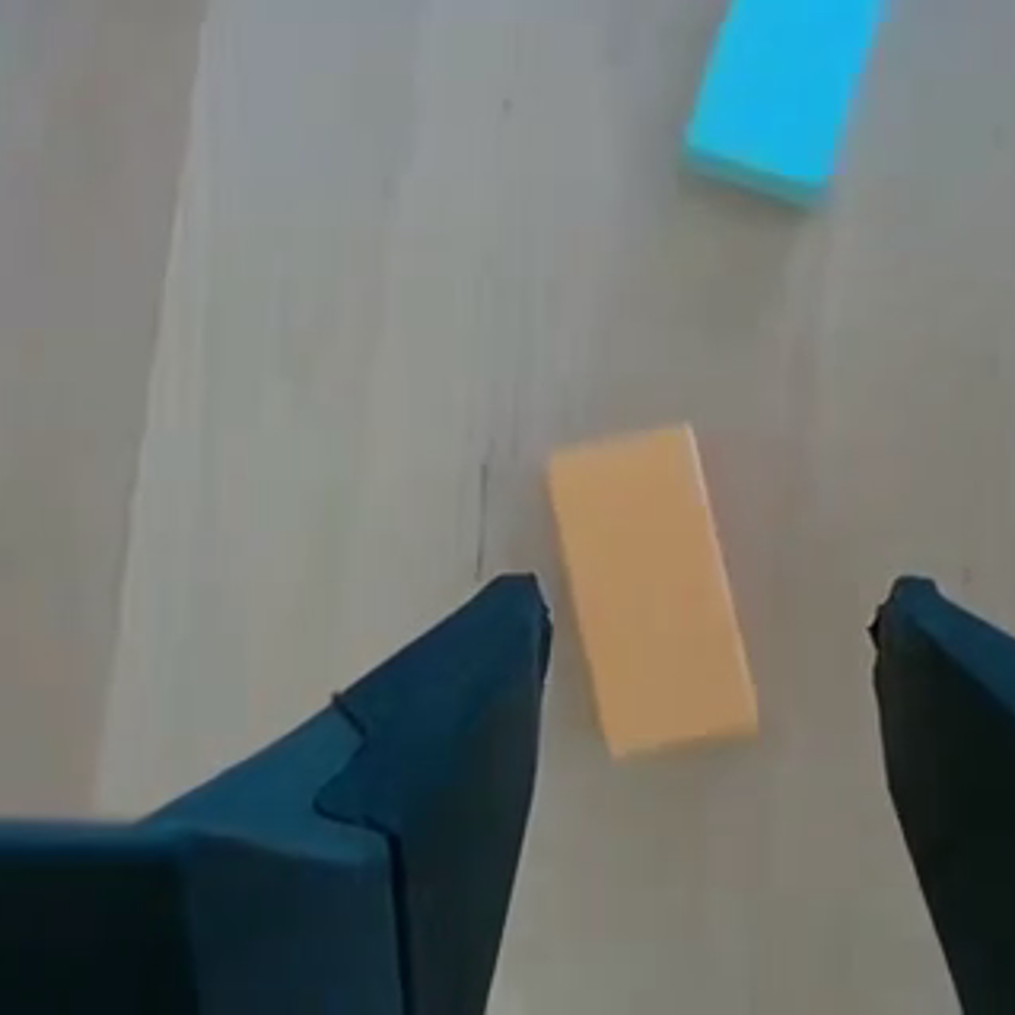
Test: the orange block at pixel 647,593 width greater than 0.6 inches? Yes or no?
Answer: Yes
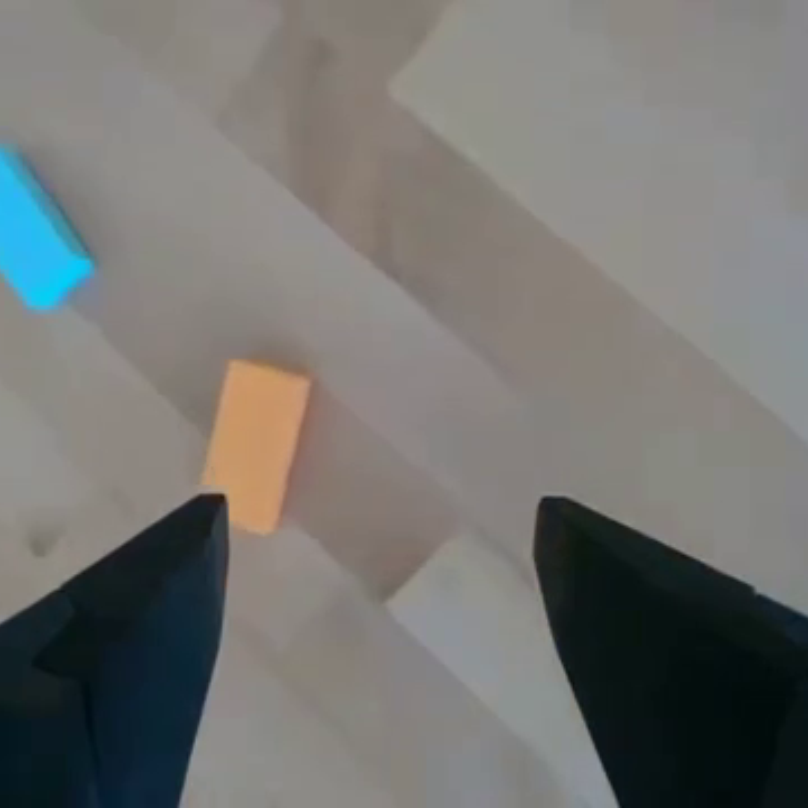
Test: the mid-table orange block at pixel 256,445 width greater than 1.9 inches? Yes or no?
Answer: No
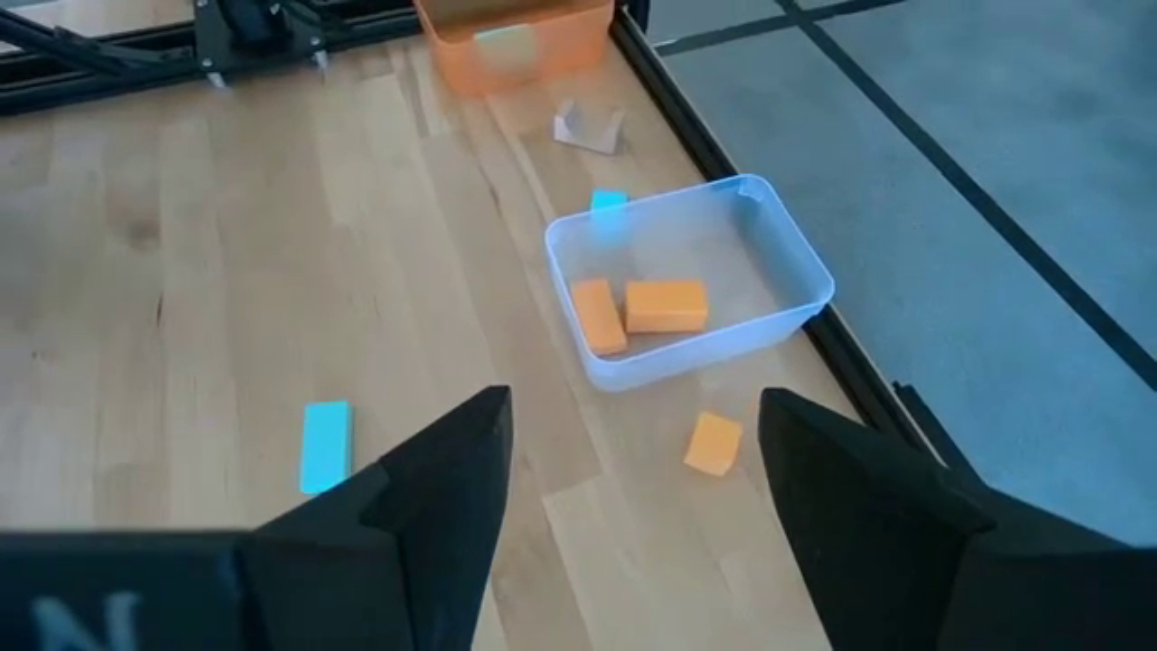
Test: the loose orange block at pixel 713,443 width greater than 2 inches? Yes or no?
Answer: No
